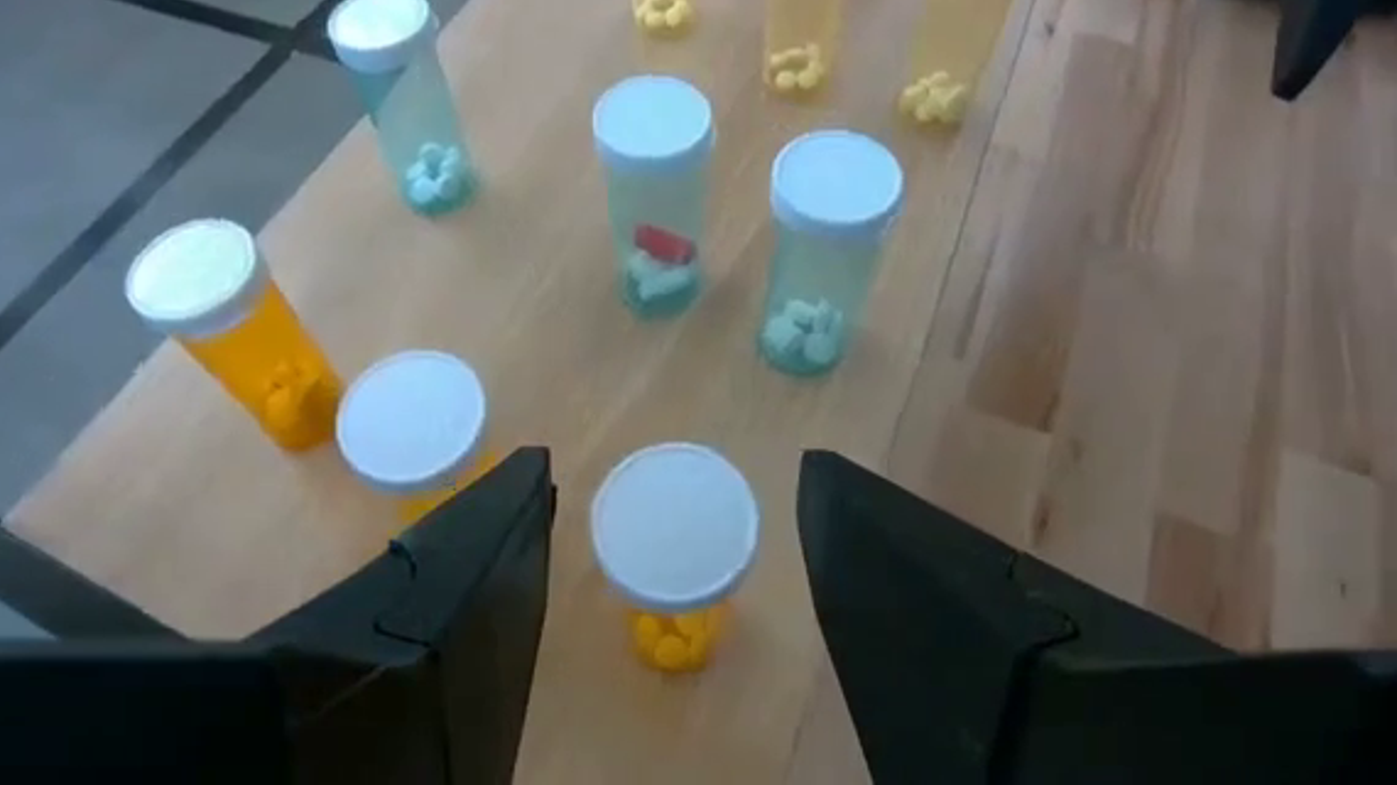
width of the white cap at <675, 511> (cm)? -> 2.6
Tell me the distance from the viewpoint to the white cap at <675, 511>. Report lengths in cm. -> 12.5
